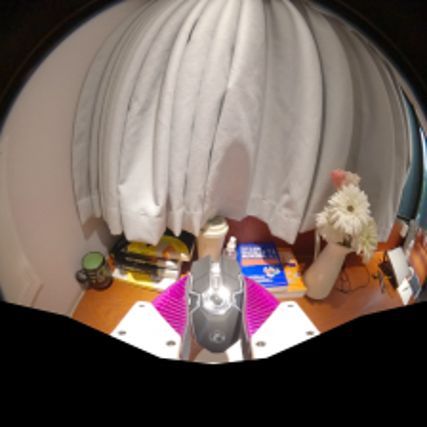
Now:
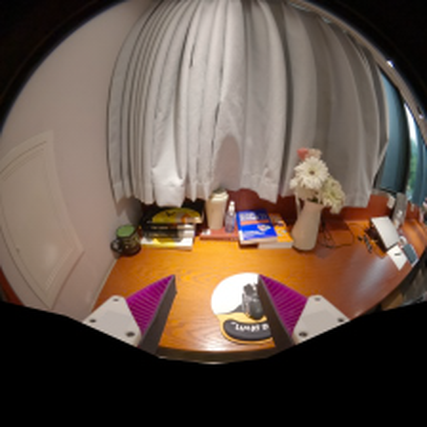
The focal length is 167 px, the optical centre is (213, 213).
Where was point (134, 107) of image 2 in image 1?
[108, 97]
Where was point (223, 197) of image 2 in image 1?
[222, 230]
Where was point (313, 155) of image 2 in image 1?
[352, 182]
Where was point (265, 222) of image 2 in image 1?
[274, 262]
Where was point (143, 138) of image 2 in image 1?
[110, 139]
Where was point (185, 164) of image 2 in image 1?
[165, 183]
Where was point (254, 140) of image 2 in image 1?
[271, 152]
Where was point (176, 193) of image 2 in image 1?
[149, 226]
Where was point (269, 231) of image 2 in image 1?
[279, 277]
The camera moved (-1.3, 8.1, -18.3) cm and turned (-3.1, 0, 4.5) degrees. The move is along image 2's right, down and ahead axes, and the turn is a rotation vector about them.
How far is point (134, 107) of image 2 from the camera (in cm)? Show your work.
In image 1: (108, 97)
Lens distortion: too large to triangulate
Depth by eye ≈ 43.7 cm
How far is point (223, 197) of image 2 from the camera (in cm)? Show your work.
In image 1: (222, 230)
Lens distortion: small
Without the rotation = (222, 230) rotated by (3.1, 0, -4.5) degrees = (223, 220)
Shift in y = 220 - 197 = 23 px
Pixels from centre = 220 - 213 = 7 px
Depth = (focal length × move down - pixels from centre × move ahead) / shift = (167 × 8.1 - 7 × (-18.3)) / 23 = (1352.7 - (-128.1)) / 23 = 1480.8 / 23 = 64.4 cm
